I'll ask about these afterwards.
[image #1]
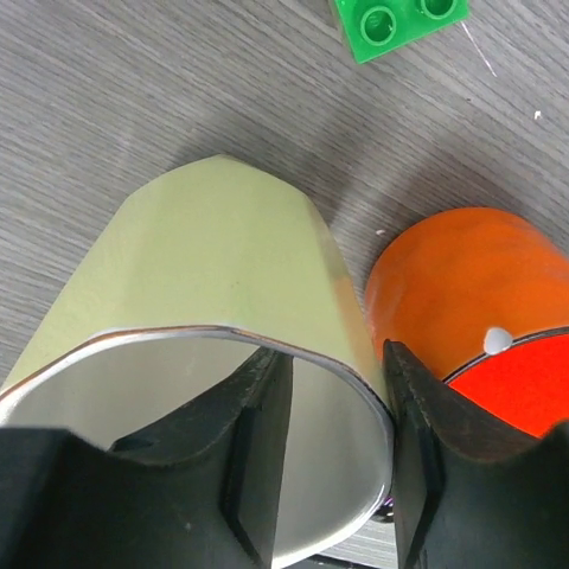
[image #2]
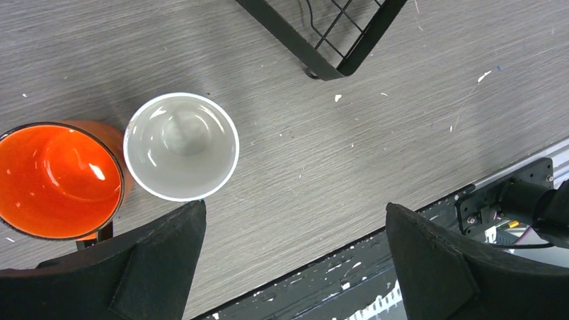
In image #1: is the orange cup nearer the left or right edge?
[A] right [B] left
A
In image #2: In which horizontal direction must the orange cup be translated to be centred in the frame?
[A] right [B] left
A
